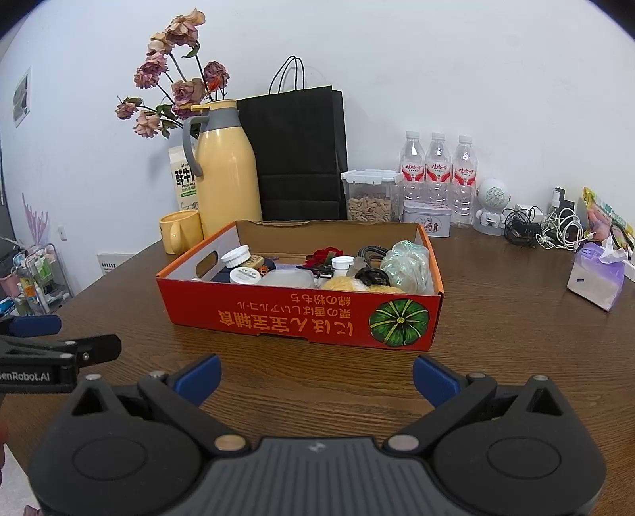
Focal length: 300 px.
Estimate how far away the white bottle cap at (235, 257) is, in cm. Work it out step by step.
Real size ~ 3.7 cm
Opposite edges: (224, 263), (249, 251)
Apparent size = sqrt((249 - 224)**2 + (263 - 251)**2) = 28 px
Distance from the camera = focal length * real size / apparent size = 300 * 3.7 / 28 = 39.6 cm
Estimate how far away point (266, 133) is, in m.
0.62
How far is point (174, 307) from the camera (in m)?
0.34
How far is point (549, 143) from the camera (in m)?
0.51
